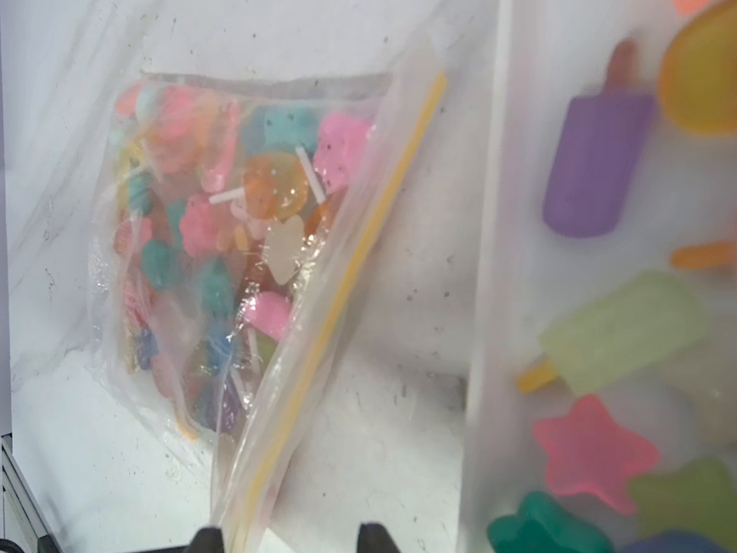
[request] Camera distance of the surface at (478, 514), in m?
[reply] Approximately 0.117 m.
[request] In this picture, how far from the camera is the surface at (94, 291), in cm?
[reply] Approximately 26.8 cm.
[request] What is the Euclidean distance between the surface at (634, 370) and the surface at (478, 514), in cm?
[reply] Approximately 5.1 cm.
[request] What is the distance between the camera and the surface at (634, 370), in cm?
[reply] Approximately 9.7 cm.
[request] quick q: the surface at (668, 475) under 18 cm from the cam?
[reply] Yes.
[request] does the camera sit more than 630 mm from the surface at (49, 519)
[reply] No.
